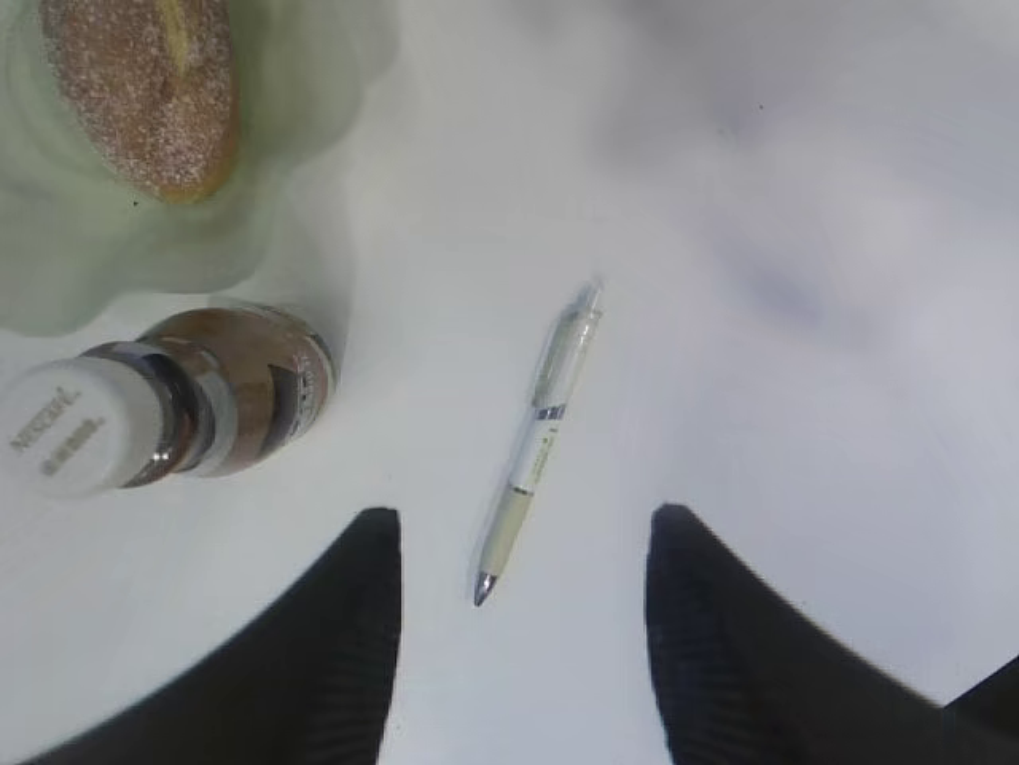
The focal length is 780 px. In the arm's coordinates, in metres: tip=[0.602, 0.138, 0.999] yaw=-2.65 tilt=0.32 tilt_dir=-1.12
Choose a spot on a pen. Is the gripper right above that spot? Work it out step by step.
Pen: pixel (538, 445)
Spot straight below the gripper: (510, 402)
Offset right in the image ~ 0.013 m
Offset up in the image ~ -0.017 m
Image right, in the arm's axes = (cos(yaw), sin(yaw)) = (cos(-2.65), sin(-2.65)) = (-0.882, -0.472)
Image up, in the arm's axes = (-sin(yaw), cos(yaw)) = (0.472, -0.882)
Move = offset right * image right + offset up * image up = 0.013 * (-0.882, -0.472) + (-0.017) * (0.472, -0.882) = (-0.019, 0.009) m
New position = tip + move = (0.602, 0.138) + (-0.019, 0.009) = (0.583, 0.147) m
Length of the move = sqrt((-0.019)**2 + 0.009**2) = 0.021 m
Lined up (within 0.02 m)? 0.021 >= 0.02, so no
